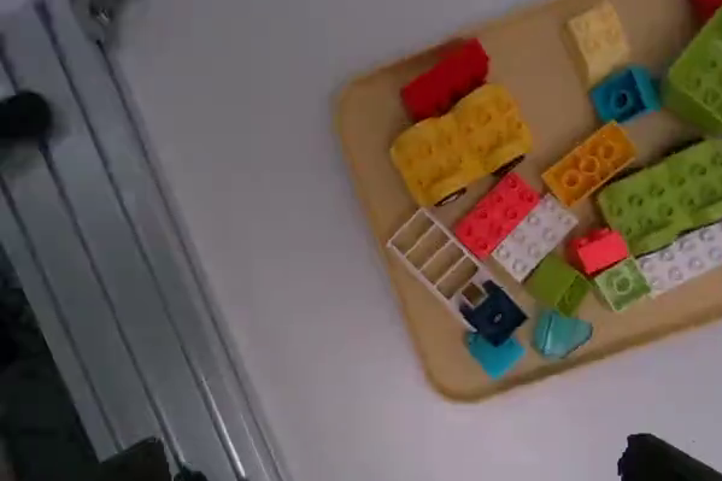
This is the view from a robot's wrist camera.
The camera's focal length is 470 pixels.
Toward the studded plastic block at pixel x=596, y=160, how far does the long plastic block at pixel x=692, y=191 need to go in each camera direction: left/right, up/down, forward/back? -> 69 mm to the left; 21 mm up; 1 mm forward
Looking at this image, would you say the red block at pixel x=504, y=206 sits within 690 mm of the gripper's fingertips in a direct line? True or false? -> true
